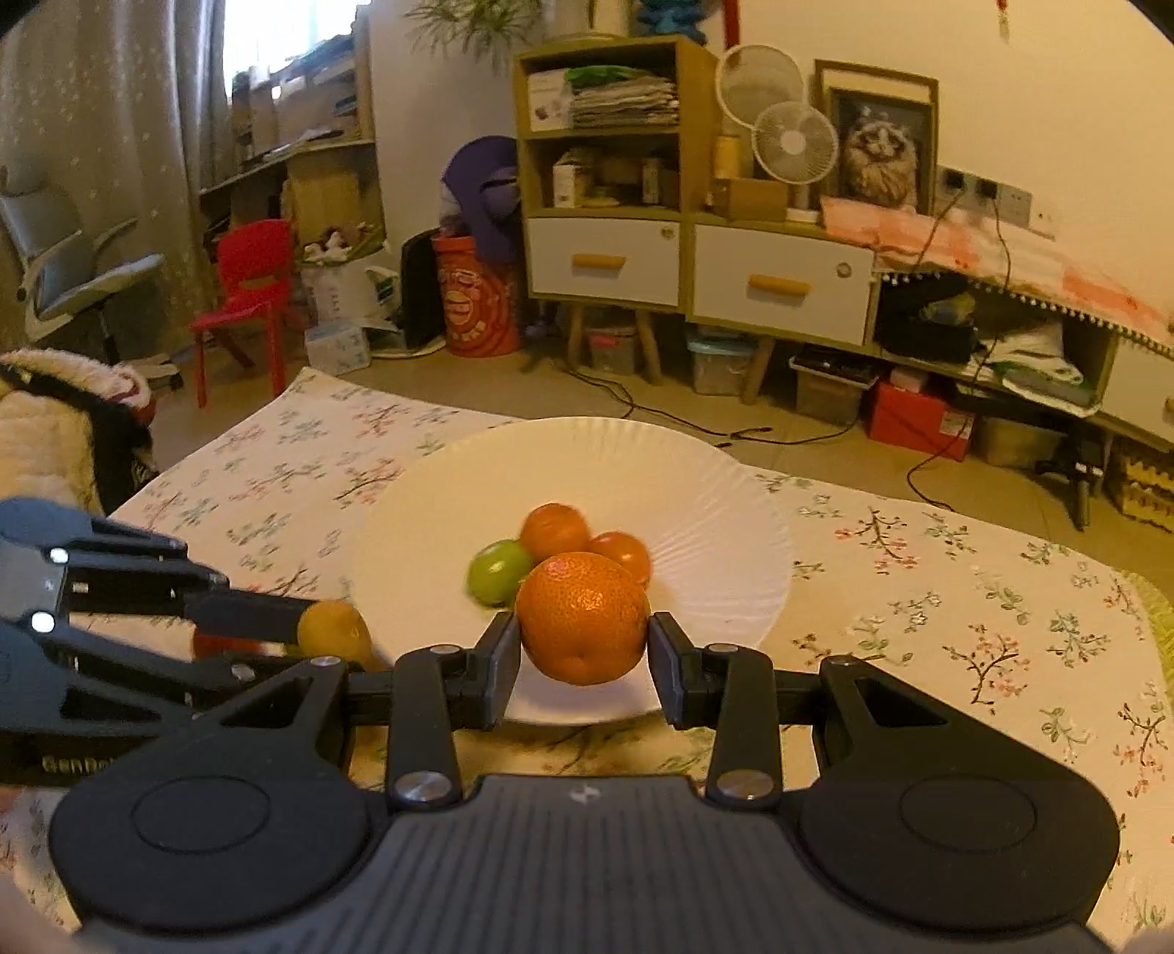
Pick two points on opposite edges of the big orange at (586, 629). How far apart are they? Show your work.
Actual size ≈ 3.7 cm
Opposite edges: (569, 552), (598, 683)
Size in the image = √((598 − 569)² + (683 − 552)²) = 134 px
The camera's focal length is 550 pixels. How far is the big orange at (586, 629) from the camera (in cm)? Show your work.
Depth = focal length × actual size ÷ size in the image = 550 × 3.7 ÷ 134 = 15.2 cm
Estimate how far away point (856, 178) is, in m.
0.940
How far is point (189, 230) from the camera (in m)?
1.592
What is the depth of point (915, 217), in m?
0.821
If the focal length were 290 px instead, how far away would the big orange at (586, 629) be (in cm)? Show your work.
Depth = focal length × actual size ÷ size in the image = 290 × 3.7 ÷ 134 = 8.0 cm
